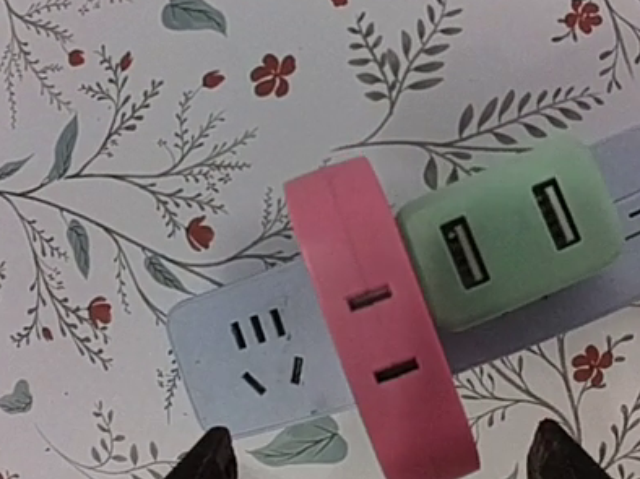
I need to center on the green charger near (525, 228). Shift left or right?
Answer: right
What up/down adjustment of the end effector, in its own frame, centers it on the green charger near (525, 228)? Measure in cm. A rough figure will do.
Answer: Move 4 cm up.
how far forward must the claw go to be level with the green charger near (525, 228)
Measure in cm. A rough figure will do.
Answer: Roughly 2 cm ahead of the tips.
